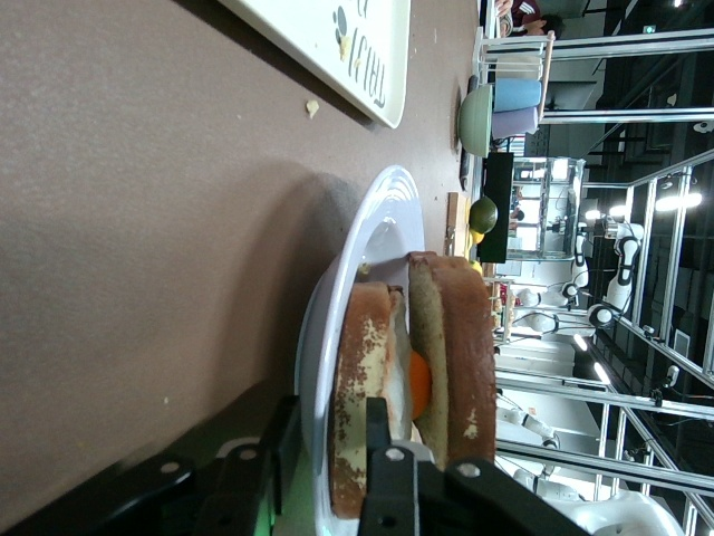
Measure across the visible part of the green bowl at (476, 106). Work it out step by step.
Physical size ≈ 11.8 cm
Edge pixels: (472, 154), (476, 88)
Apparent size = sqrt((476 - 472)^2 + (154 - 88)^2) = 66 px
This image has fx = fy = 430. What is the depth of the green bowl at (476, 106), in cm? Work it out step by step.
Depth = focal length * physical size / apparent size = 430 * 11.8 / 66 = 76.9 cm
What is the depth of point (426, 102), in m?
0.50
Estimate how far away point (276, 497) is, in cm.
12.5
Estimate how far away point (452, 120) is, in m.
0.75
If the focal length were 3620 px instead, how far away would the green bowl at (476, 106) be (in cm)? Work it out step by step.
Depth = focal length * physical size / apparent size = 3620 * 11.8 / 66 = 647.2 cm
